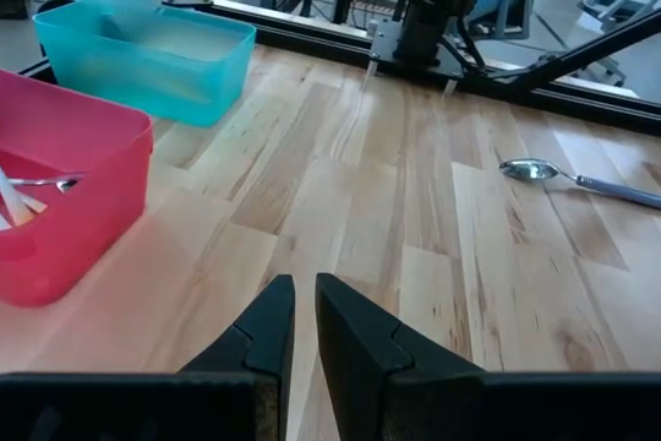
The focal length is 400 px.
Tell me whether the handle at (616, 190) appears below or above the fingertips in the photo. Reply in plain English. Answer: The handle at (616, 190) appears above the fingertips in the photo.
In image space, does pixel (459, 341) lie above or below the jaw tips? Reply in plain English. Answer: In the image, pixel (459, 341) is below the jaw tips.
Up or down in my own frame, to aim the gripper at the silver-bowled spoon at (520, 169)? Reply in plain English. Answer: You'd move down.
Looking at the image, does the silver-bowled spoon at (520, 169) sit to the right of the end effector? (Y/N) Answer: Y
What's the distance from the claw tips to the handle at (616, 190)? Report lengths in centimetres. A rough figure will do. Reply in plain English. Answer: About 43 centimeters from the handle at (616, 190).
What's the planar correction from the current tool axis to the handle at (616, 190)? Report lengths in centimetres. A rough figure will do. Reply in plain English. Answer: The gripper should go 33 centimeters to the right and 4 centimeters down.
